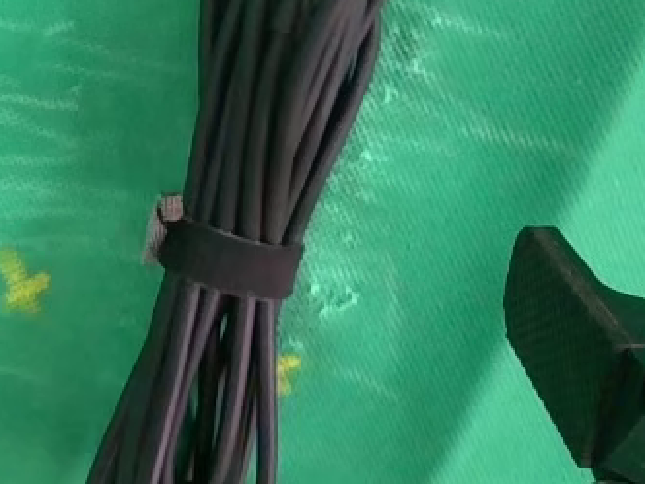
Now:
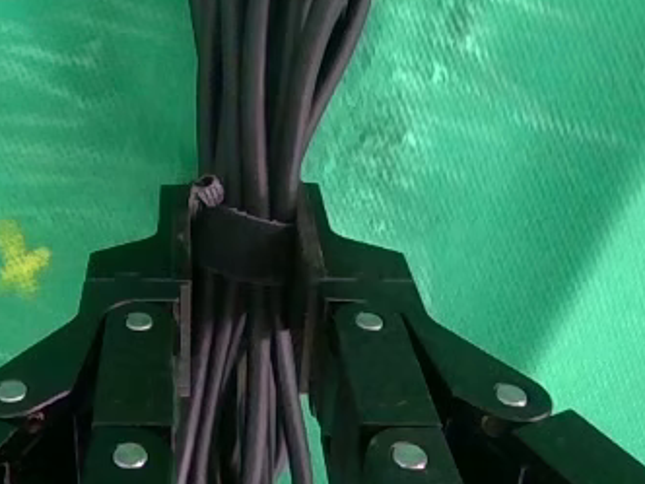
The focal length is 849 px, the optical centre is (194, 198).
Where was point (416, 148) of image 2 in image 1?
[373, 164]
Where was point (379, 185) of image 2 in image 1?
[343, 199]
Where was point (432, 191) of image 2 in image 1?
[391, 202]
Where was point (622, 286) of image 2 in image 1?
hidden
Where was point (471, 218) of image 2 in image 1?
[429, 224]
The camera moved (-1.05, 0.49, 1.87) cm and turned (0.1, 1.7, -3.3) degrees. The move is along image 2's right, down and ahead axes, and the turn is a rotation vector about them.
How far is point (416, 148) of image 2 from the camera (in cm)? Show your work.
Same point in image 1: (373, 164)
Lens distortion: small
Without the rotation = (373, 164) rotated by (-0.1, -1.7, 3.3) degrees = (348, 175)
Parallax in x = 348 - 416 = -68 px
Pixels from centre = 348 - 194 = 154 px
Depth = (focal length · move right - pixels from centre · move ahead) / parallax = (849 · (-1.05) - 154 · 1.87) / (-68) = (-891.45 - 287.98) / (-68) = -1179.43 / (-68) = 17.3 cm
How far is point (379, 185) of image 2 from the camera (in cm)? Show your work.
Same point in image 1: (343, 199)
Lens distortion: small
Without the rotation = (343, 199) rotated by (-0.1, -1.7, 3.3) degrees = (317, 208)
Parallax in x = 317 - 379 = -62 px
Pixels from centre = 317 - 194 = 123 px
Depth = (focal length · move right - pixels from centre · move ahead) / parallax = (849 · (-1.05) - 123 · 1.87) / (-62) = (-891.45 - 230.01) / (-62) = -1121.46 / (-62) = 18.1 cm
